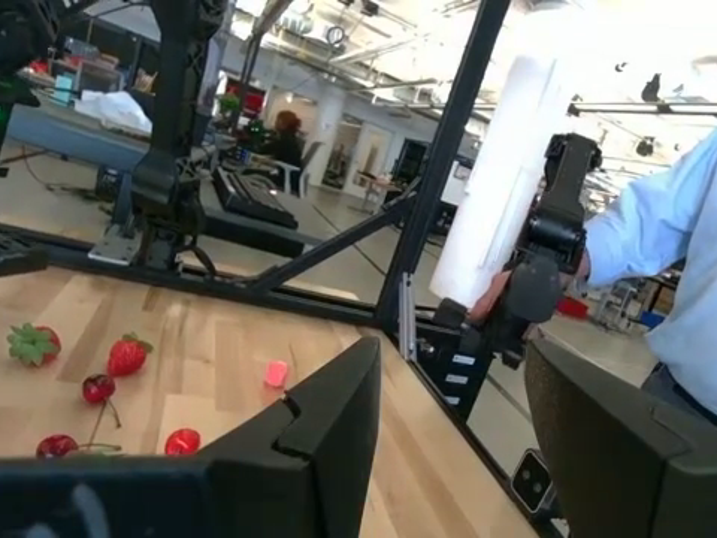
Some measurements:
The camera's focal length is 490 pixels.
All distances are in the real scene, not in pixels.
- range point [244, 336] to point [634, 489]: 23.7 inches
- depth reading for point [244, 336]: 24.9 inches
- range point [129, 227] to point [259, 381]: 16.1 inches
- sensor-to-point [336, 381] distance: 3.2 inches
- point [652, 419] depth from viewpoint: 2.5 inches
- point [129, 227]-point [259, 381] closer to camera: point [259, 381]
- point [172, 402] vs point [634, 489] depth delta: 15.7 inches
